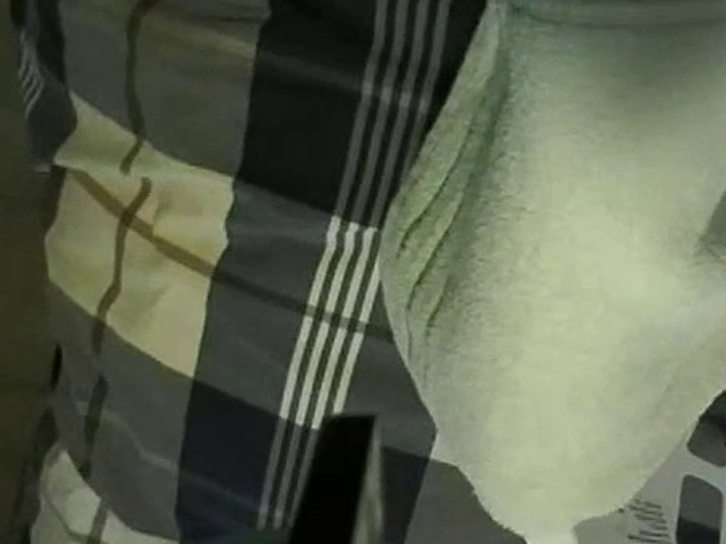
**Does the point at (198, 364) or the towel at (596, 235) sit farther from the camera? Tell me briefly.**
The point at (198, 364).

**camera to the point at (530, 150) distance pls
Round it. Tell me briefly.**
I'd say 38 cm.

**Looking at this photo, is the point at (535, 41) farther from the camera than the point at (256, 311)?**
No.

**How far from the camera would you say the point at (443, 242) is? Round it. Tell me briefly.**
Roughly 44 cm from the viewpoint.

